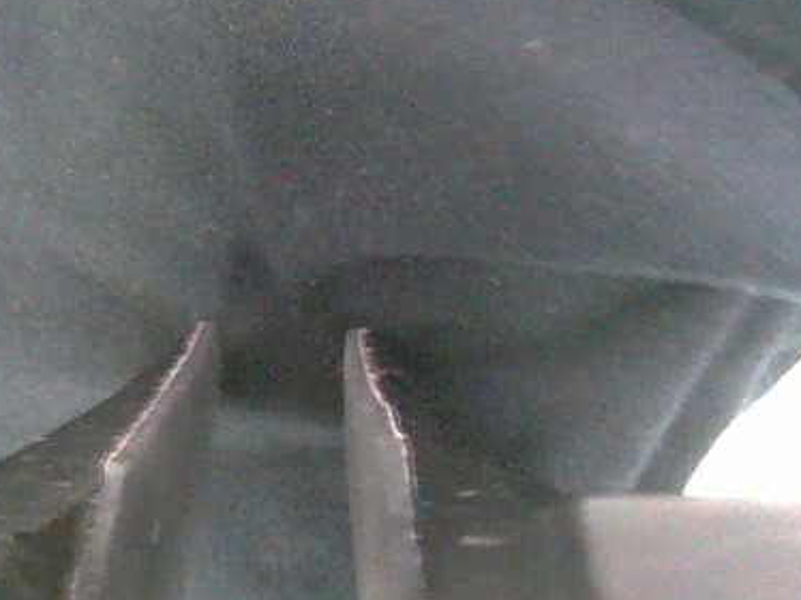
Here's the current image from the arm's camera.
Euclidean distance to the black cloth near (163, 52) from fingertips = 0.06 m.
